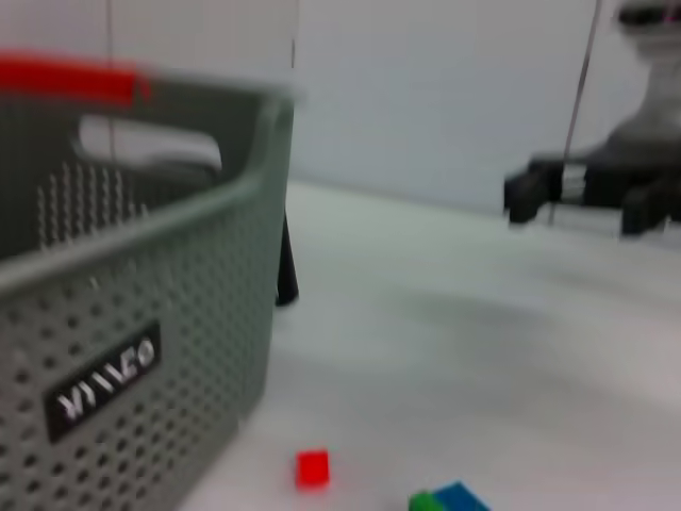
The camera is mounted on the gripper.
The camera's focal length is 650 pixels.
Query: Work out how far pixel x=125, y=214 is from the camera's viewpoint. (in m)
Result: approx. 0.43 m
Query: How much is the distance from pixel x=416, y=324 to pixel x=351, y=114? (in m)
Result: approx. 0.45 m
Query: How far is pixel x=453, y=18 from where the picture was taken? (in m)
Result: approx. 0.82 m
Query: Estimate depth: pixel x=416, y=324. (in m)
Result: approx. 0.53 m
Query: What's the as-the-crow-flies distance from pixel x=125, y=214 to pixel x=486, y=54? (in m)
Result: approx. 0.56 m
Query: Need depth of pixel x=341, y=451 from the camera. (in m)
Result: approx. 0.37 m
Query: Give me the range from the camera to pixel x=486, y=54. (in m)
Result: approx. 0.82 m
